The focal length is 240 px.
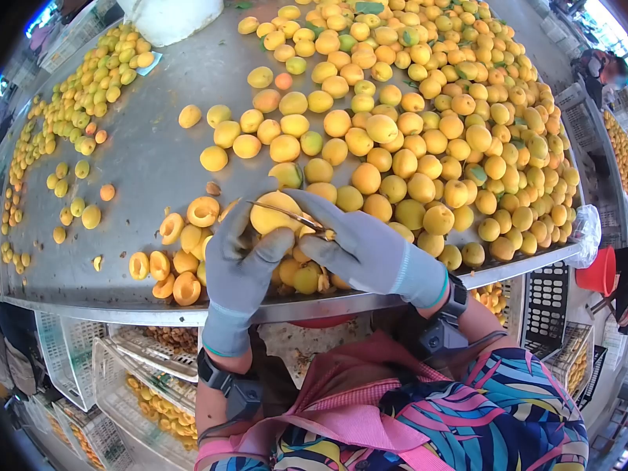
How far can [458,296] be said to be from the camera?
0.22 m

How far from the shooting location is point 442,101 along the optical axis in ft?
1.21

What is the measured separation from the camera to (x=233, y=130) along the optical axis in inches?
13.98

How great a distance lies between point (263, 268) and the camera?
21.0cm

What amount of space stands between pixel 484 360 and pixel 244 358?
0.945 feet

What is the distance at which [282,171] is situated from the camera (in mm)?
344

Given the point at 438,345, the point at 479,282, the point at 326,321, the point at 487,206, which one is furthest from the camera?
the point at 326,321

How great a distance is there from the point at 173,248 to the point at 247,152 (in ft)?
0.66

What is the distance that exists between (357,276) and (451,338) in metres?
0.12

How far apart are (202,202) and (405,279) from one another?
1.024ft

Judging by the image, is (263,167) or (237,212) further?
(263,167)

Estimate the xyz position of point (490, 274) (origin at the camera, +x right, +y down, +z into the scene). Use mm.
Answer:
(302, 65, 330)

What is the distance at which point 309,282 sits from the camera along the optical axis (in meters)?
0.33

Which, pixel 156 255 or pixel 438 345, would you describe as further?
pixel 156 255

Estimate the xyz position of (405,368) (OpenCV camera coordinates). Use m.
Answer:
(0.153, 0.225, 0.344)

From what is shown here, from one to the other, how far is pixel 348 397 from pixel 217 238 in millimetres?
300

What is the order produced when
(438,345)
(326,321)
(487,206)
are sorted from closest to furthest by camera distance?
(438,345) < (487,206) < (326,321)

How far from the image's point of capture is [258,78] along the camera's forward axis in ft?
1.20

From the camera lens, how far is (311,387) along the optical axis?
1.224 ft

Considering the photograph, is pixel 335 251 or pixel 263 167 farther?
pixel 263 167

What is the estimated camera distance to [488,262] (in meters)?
0.38

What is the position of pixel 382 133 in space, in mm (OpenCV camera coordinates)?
(99, -153, 327)

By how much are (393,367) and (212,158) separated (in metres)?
0.46
